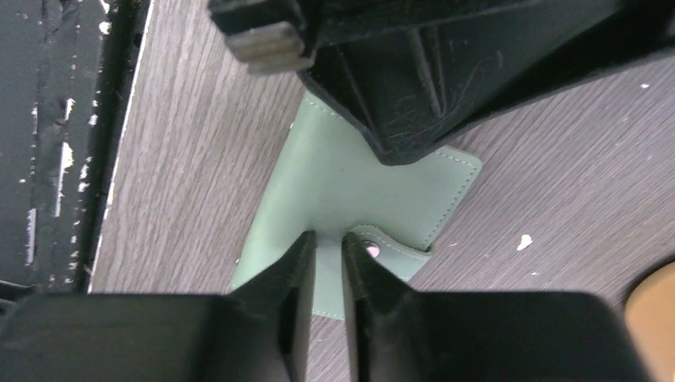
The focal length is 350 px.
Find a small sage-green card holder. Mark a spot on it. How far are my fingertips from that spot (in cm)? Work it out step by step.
Where the fingertips would meet: at (326, 237), depth ≈ 14.9 cm
Small sage-green card holder: at (334, 183), depth ≈ 13.8 cm
Ahead = object depth − fingertip depth = 13.8 − 14.9 = -1.1 cm
Right of the fingertips ≈ 0.4 cm
Down from the fingertips ≈ -2.3 cm
Total distance = √(ahead² + right² + down²) = √((-1.1)² + 0.4² + (-2.3)²) = 2.6 cm
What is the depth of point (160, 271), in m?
0.176
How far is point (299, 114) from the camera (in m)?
0.130
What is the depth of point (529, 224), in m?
0.169
